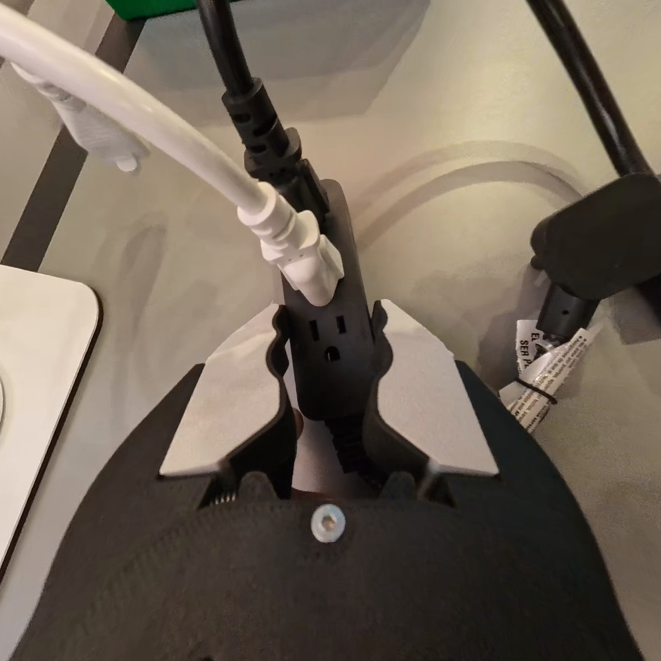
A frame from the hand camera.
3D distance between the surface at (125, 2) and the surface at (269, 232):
33.9cm.
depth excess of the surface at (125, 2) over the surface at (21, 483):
7.0cm.
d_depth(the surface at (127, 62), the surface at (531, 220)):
10.7cm.
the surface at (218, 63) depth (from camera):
7.7cm.
